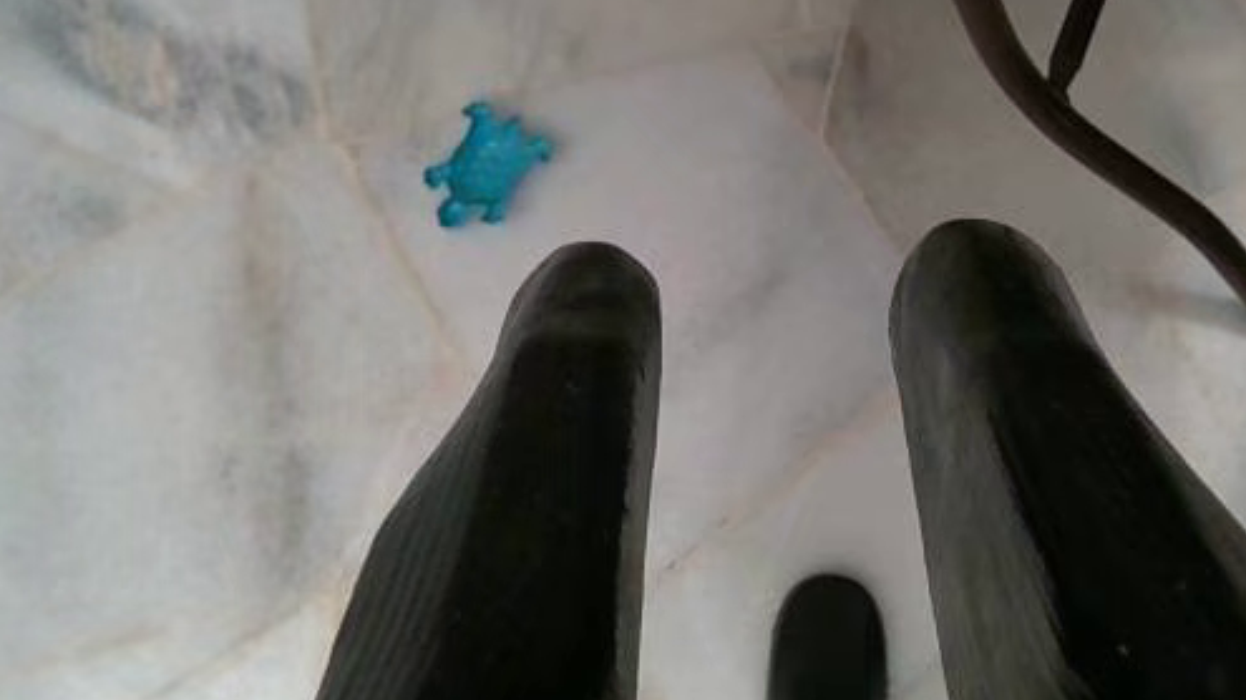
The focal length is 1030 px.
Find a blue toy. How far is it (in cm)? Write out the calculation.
Location: (484, 162)
Edge pixels: (441, 225), (518, 117)
Span in the image = sqrt((518 - 441)^2 + (225 - 117)^2) = 133 px
True span ≈ 9.4 cm
Depth = focal length * true span / span in the image = 1030 * 9.4 / 133 = 72.8 cm
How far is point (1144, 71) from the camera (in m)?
0.73
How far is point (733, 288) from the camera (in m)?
0.70
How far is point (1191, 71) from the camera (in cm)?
72.5
